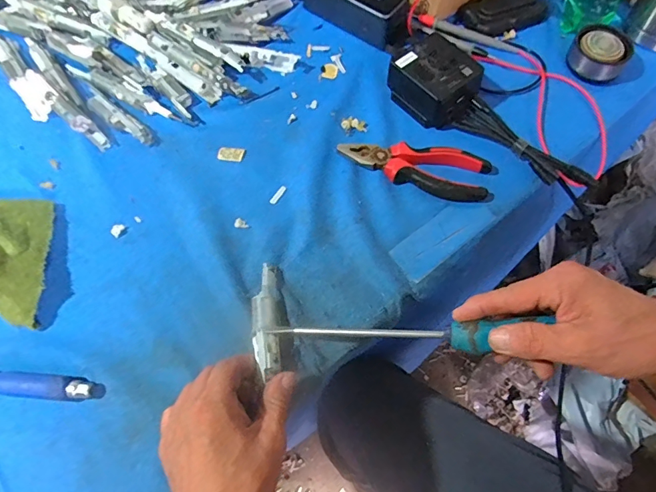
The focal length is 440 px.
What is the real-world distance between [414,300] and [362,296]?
4.8 centimetres

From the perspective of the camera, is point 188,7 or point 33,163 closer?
point 33,163

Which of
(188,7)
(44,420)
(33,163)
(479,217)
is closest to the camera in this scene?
(44,420)

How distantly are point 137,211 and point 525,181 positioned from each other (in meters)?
0.39

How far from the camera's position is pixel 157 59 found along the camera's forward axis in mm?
525

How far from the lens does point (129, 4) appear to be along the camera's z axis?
0.53m

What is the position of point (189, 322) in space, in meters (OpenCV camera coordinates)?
(-0.118, 0.067, 0.395)

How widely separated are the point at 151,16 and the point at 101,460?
0.45 m

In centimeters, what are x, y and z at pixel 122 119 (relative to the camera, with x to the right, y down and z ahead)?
(-20.9, -13.0, 48.8)

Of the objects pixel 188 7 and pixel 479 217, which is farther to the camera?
pixel 188 7

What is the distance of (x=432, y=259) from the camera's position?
41.1cm

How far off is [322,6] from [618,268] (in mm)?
791

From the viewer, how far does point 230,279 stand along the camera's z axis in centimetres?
40.9

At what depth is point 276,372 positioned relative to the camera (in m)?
0.35

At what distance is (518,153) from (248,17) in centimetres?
35.5

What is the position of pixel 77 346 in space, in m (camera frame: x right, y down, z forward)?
(-0.207, 0.085, 0.390)

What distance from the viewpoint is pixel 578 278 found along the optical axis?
26.4cm

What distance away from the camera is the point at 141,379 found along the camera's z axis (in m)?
0.38

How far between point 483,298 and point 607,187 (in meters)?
0.77

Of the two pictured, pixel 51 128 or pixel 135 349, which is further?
pixel 51 128

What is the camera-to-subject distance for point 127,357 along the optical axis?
385 mm

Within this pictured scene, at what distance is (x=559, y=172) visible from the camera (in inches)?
17.43

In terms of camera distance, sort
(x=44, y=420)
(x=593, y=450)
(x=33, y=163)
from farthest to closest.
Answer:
1. (x=593, y=450)
2. (x=33, y=163)
3. (x=44, y=420)
